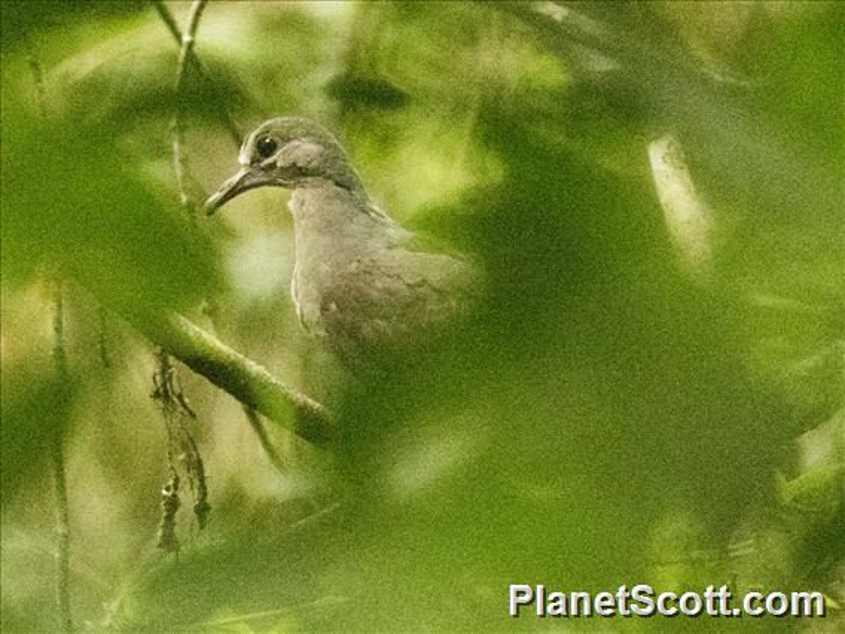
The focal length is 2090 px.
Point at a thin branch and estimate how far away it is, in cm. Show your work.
Location: (240, 377)
Opposite edges: (139, 317), (335, 436)
Size in pixels = sqrt((335 - 139)**2 + (436 - 317)**2) = 229 px
Real size ~ 8.0 cm
Distance from the camera = focal length * real size / size in pixels = 2090 * 8.0 / 229 = 73.0 cm
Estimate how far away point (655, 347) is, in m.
0.53
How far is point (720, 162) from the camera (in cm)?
53.9
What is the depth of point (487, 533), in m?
0.53
